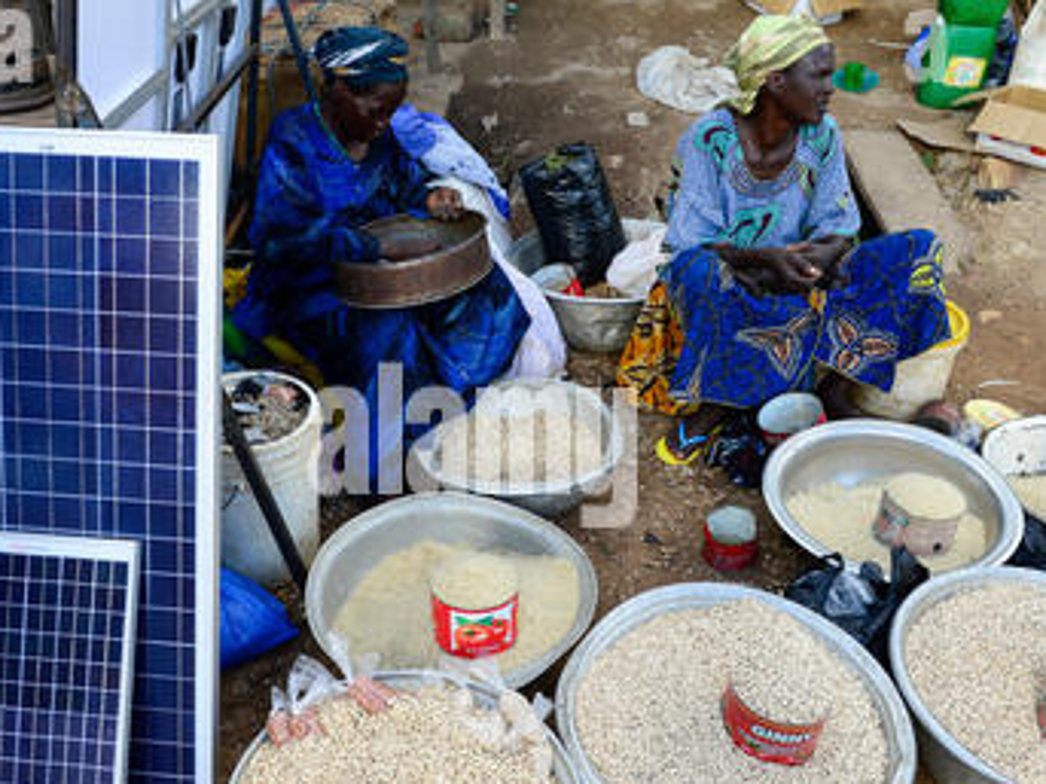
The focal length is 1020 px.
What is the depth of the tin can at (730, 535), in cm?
352.1
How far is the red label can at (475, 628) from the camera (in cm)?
284.4
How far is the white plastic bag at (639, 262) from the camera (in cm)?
455.1
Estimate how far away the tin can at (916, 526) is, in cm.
329.1
